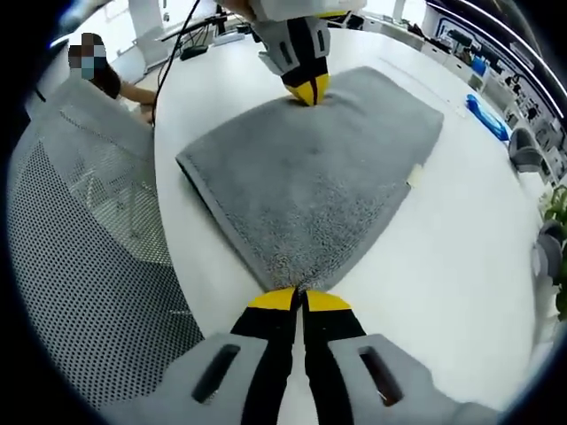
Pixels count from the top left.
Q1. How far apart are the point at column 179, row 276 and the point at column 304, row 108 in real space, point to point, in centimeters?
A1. 21.3 cm

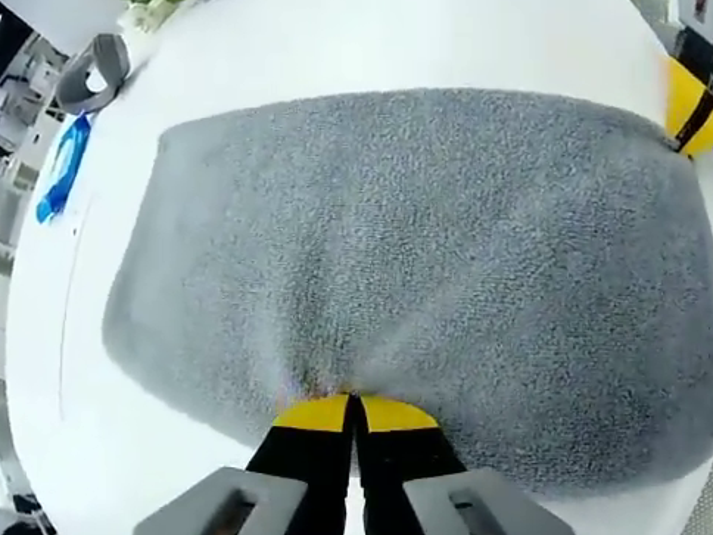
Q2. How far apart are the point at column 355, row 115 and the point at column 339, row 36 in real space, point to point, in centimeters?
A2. 10.1 cm

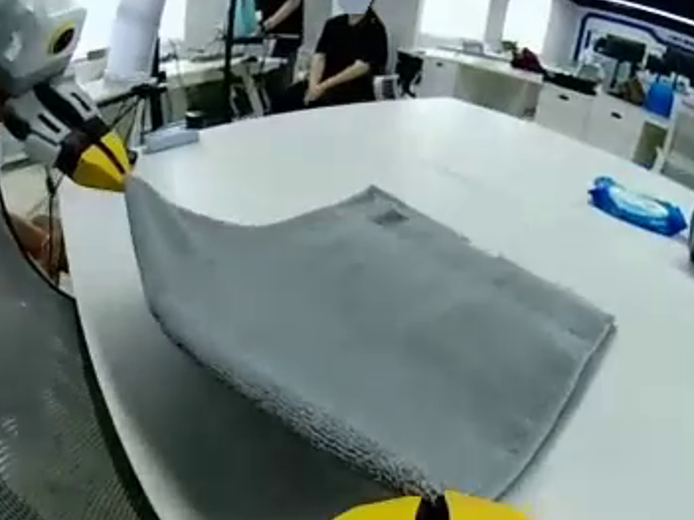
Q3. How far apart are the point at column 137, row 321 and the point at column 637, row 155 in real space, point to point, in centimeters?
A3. 281.2 cm

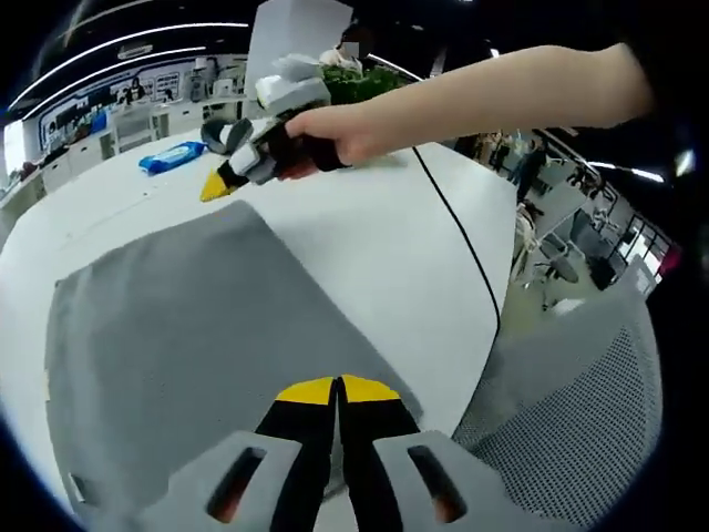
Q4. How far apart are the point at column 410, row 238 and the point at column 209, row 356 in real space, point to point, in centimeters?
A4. 31.4 cm

